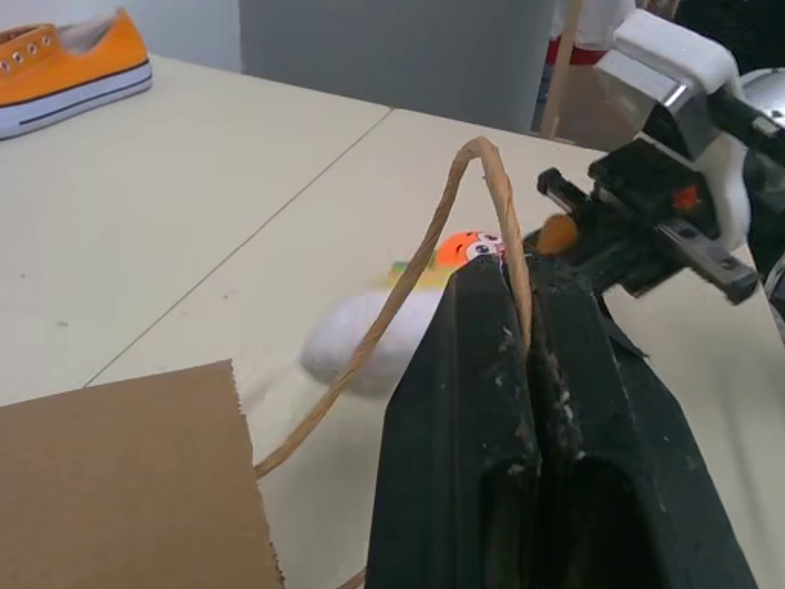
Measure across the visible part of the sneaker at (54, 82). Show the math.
Real size ≈ 8.3 cm
Edge pixels: (35, 25), (65, 116)
Size in the image = √((65 − 35)² + (116 − 25)²) = 96 px
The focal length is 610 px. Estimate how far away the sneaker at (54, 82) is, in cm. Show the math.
Distance = focal length × real size ÷ size in the image = 610 × 8.3 ÷ 96 = 52.7 cm
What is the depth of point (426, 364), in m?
0.07
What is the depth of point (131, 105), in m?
0.59
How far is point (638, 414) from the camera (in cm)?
6.2
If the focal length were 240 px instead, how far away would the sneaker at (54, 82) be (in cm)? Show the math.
Distance = focal length × real size ÷ size in the image = 240 × 8.3 ÷ 96 = 20.8 cm
